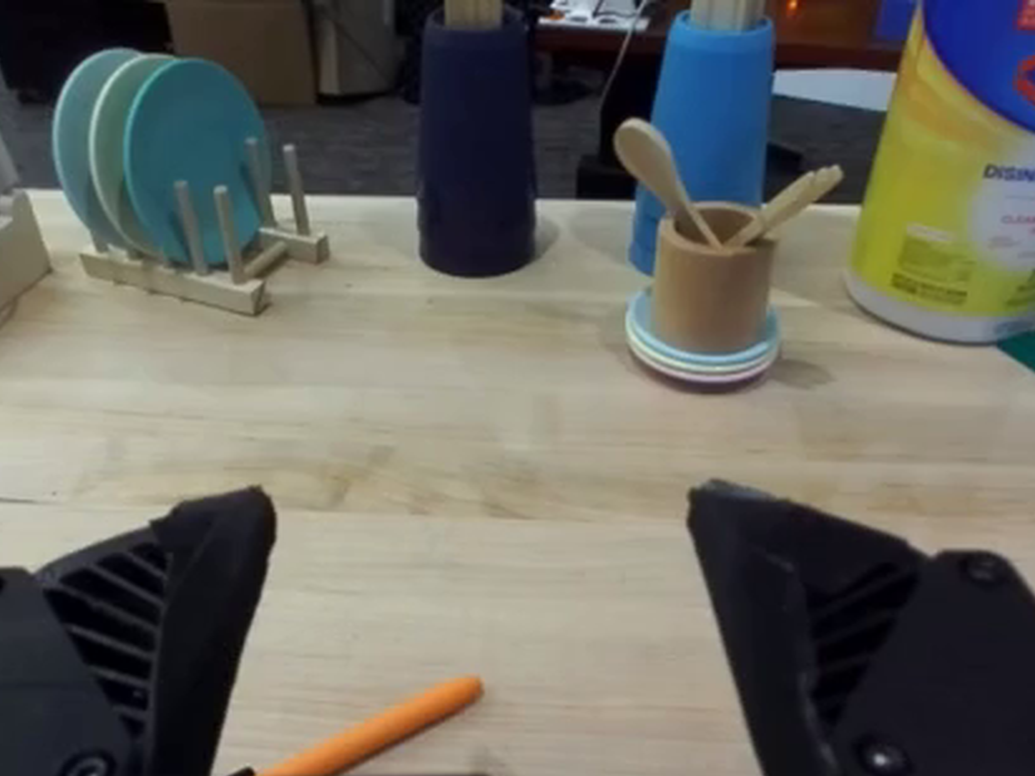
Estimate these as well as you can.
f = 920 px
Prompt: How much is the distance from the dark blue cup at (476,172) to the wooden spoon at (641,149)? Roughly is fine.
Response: around 0.12 metres

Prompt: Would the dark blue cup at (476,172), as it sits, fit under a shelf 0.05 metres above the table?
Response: nope

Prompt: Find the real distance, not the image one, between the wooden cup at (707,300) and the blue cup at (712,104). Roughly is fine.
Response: around 0.13 metres

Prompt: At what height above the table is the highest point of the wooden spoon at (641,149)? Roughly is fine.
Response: around 0.12 metres

